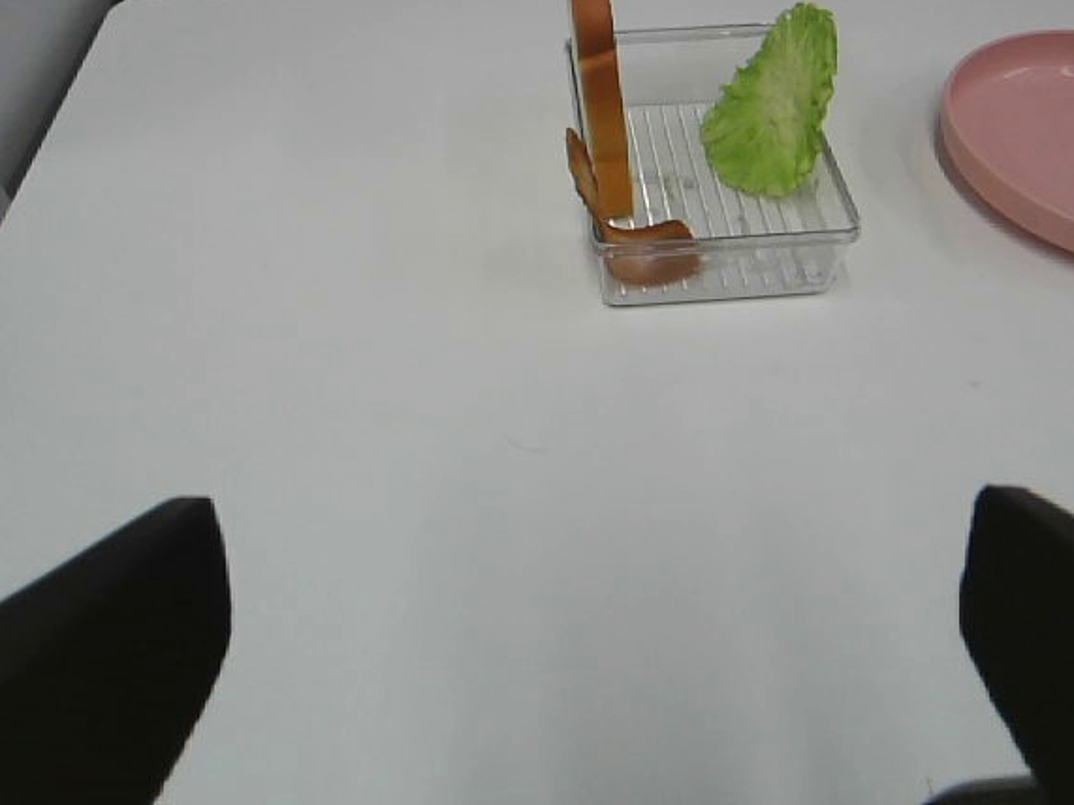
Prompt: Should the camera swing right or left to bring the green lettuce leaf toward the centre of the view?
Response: Right

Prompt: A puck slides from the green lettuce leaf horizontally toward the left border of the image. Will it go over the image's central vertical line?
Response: Yes

